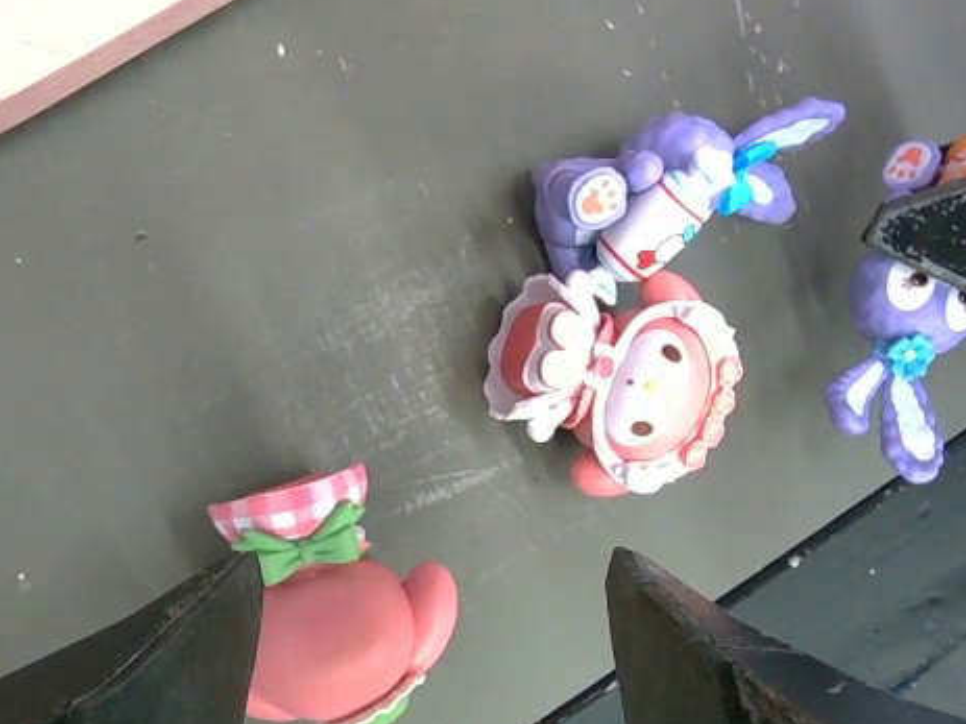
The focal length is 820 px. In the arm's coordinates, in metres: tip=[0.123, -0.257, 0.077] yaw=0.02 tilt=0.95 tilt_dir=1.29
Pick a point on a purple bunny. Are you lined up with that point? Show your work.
Purple bunny: at (616, 218)
Spot straight below the gripper: (372, 557)
Offset right in the image ≈ 0.060 m
Offset up in the image ≈ 0.081 m
Image right, in the arm's axes = (cos(yaw), sin(yaw)) = (cos(0.02), sin(0.02)) = (1.000, 0.020)
Image up, in the arm's axes = (-sin(yaw), cos(yaw)) = (-0.020, 1.000)
Move = offset right * image right + offset up * image up = 0.060 * (1.000, 0.020) + 0.081 * (-0.020, 1.000) = (0.058, 0.082) m
Target = tip + move = (0.123, -0.257) + (0.058, 0.082) = (0.181, -0.175) m
Length of the move = sqrt(0.058^2 + 0.082^2) = 0.100 m
Lined up (within 0.02 m)? 0.100 >= 0.02, so no
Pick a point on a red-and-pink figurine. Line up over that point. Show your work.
Red-and-pink figurine: at (353, 639)
Spot straight below the gripper: (372, 557)
Offset right in the image ≈ -0.006 m
Offset up in the image ≈ -0.017 m
Image right, in the arm's axes = (cos(yaw), sin(yaw)) = (cos(0.02), sin(0.02)) = (1.000, 0.020)
Image up, in the arm's axes = (-sin(yaw), cos(yaw)) = (-0.020, 1.000)
Move = offset right * image right + offset up * image up = -0.006 * (1.000, 0.020) + (-0.017) * (-0.020, 1.000) = (-0.006, -0.017) m
Target = tip + move = (0.123, -0.257) + (-0.006, -0.017) = (0.117, -0.274) m
Length of the move = sqrt((-0.006)^2 + (-0.017)^2) = 0.018 m
Already lined up (within 0.02 m)? 0.018 < 0.02, so yes
